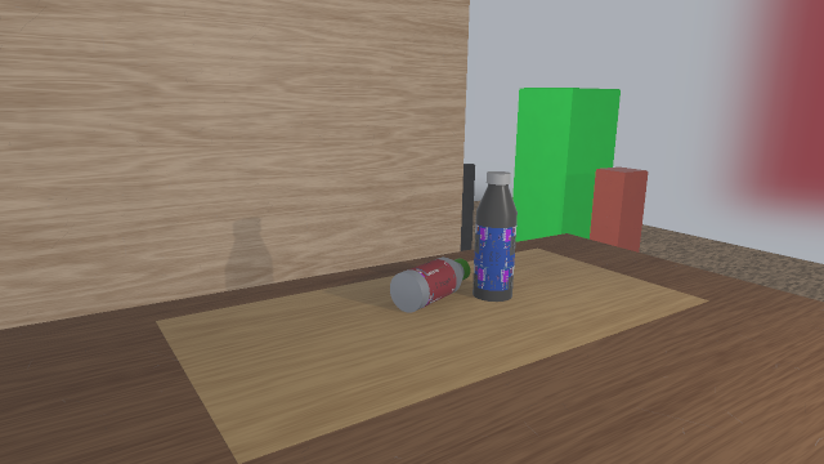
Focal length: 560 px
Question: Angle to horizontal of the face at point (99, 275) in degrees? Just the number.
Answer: 90

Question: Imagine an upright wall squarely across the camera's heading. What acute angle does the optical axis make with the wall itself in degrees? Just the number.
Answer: 76

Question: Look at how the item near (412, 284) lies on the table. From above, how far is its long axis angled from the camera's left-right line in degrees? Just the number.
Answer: 53

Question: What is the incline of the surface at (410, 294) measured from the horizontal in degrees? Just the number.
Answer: 90

